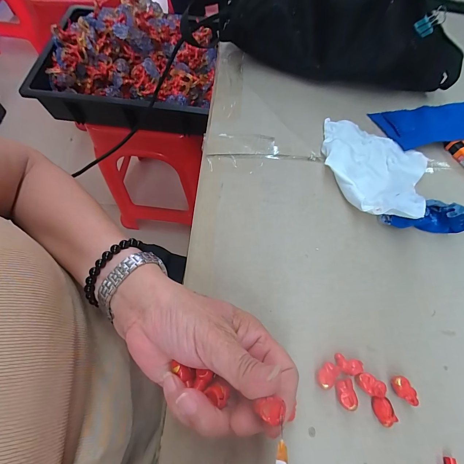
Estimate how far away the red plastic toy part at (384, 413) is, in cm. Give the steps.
Endpoints: (376, 396), (389, 427)
Physical size ≈ 2.6 cm
Apparent size = √((389 − 376)² + (427 − 396)²) = 34 px
Focal length ≈ 280 px
Depth = focal length × physical size / apparent size = 280 × 2.6 / 34 = 21.4 cm
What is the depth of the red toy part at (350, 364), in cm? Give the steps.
Endpoints: (334, 358), (363, 369)
Physical size ≈ 2.5 cm
Apparent size = √((363 − 334)² + (369 − 358)²) = 31 px
Depth = focal length × physical size / apparent size = 280 × 2.5 / 31 = 22.6 cm
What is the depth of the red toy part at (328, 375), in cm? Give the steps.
Endpoints: (333, 363), (321, 387)
Physical size ≈ 2.2 cm
Apparent size = √((333 − 321)² + (387 − 363)²) = 27 px
Depth = focal length × physical size / apparent size = 280 × 2.2 / 27 = 22.8 cm
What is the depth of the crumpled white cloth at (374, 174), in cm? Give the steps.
Endpoints: (322, 154), (425, 200)
Physical size ≈ 11.7 cm
Apparent size = √((425 − 322)² + (200 − 154)²) = 113 px
Depth = focal length × physical size / apparent size = 280 × 11.7 / 113 = 29.0 cm
